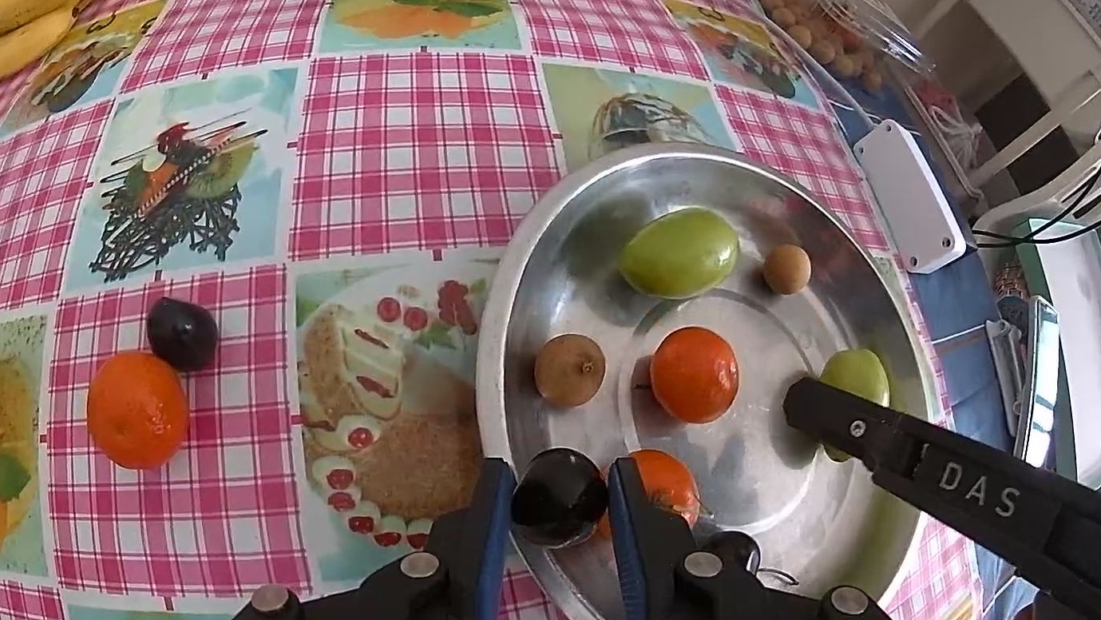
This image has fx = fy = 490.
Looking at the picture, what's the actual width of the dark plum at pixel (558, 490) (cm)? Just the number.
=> 2.3
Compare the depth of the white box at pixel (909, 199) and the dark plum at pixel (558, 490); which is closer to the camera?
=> dark plum
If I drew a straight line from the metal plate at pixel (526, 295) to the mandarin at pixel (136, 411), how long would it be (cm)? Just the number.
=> 13.9
